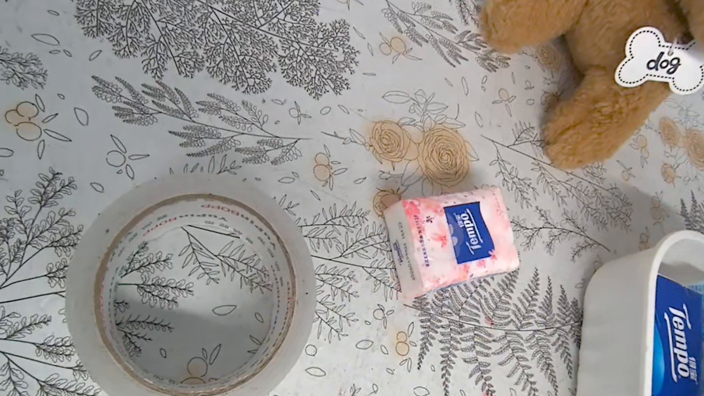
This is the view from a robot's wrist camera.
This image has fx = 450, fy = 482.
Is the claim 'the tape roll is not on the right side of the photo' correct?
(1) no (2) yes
2
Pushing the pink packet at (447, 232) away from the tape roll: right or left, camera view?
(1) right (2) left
1
